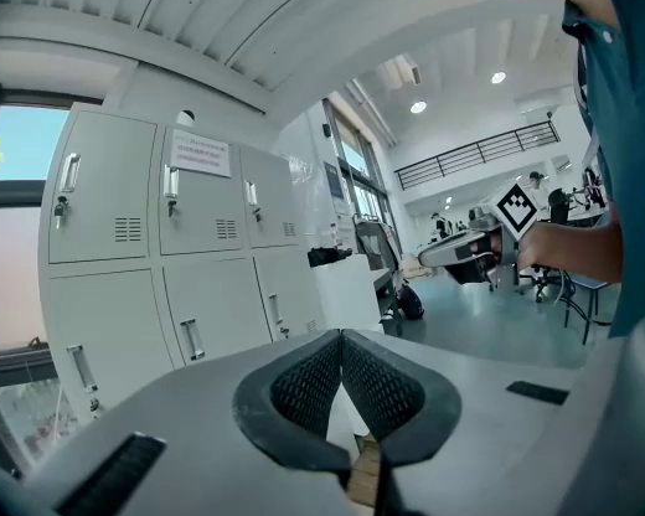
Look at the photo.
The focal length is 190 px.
Of the handle at (191,338) and the point at (259,236), the one sitting further away is the point at (259,236).
The direct distance between the point at (266,319) and the handle at (191,338) works out to 0.264 metres.
The distance from the camera to the point at (173,288) is 0.451 metres.
Depth comparison of the point at (442,149) and the point at (266,319): the farther is the point at (442,149).
